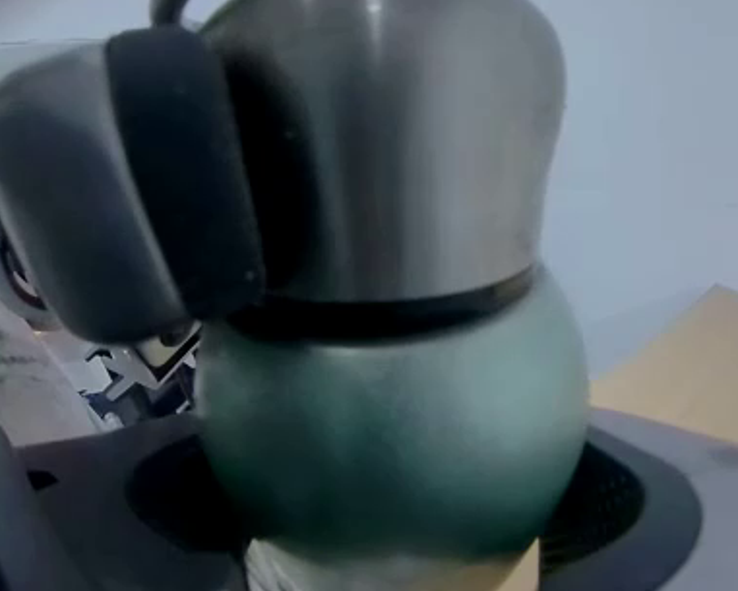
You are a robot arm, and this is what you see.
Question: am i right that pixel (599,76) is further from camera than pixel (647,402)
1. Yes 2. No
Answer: 1. Yes

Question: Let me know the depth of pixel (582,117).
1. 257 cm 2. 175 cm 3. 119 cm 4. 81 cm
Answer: 4. 81 cm

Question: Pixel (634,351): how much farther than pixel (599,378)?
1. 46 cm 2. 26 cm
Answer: 1. 46 cm

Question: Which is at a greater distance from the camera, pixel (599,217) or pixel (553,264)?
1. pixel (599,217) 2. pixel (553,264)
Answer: 2. pixel (553,264)

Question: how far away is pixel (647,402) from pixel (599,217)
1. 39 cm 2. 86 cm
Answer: 2. 86 cm

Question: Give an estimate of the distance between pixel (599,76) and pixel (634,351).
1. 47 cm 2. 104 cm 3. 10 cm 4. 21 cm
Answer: 2. 104 cm

